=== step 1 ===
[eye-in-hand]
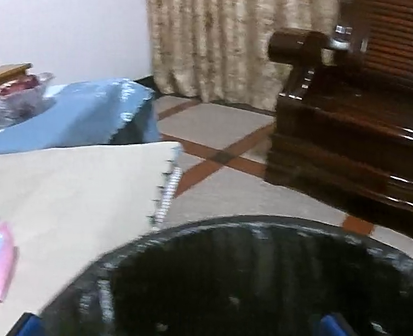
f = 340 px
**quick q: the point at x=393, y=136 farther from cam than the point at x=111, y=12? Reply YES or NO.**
NO

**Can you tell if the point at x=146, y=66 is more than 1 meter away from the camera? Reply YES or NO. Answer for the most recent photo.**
YES

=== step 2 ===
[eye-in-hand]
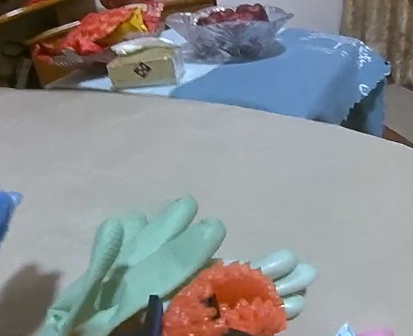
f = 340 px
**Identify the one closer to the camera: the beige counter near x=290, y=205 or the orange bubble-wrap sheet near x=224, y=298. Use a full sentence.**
From the camera's viewpoint, the closer of the beige counter near x=290, y=205 and the orange bubble-wrap sheet near x=224, y=298 is the orange bubble-wrap sheet.

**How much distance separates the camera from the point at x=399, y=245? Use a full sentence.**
In camera coordinates, the point at x=399, y=245 has a depth of 0.24 meters.

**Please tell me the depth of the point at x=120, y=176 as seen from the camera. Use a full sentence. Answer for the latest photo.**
From the lens, the point at x=120, y=176 is about 0.35 meters away.

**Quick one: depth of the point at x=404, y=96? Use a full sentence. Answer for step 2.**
The camera is separated from the point at x=404, y=96 by 1.72 meters.

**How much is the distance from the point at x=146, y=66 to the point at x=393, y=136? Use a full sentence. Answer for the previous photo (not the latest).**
The distance from the point at x=146, y=66 to the point at x=393, y=136 is 2.09 meters.

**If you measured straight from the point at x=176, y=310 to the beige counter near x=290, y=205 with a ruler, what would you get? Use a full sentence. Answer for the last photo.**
In the real scene, the point at x=176, y=310 and the beige counter near x=290, y=205 are separated by 0.20 meters, point to point.

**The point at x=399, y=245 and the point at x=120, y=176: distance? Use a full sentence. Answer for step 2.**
The segment joining the point at x=399, y=245 and the point at x=120, y=176 has a length of 0.28 meters.

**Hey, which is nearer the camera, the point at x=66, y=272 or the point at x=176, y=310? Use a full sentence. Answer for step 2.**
Comparing how far the point at x=66, y=272 and the point at x=176, y=310 are from the camera, the nearer is the point at x=176, y=310.

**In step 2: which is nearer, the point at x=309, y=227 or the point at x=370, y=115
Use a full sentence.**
Between the point at x=309, y=227 and the point at x=370, y=115, the one more in the foreground is the point at x=309, y=227.

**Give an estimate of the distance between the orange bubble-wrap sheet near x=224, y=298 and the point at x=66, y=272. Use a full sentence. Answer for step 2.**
The vector from the orange bubble-wrap sheet near x=224, y=298 to the point at x=66, y=272 has a length of 0.19 meters.

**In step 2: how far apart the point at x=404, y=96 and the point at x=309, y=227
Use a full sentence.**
distance from the point at x=404, y=96 to the point at x=309, y=227 is roughly 1.88 meters

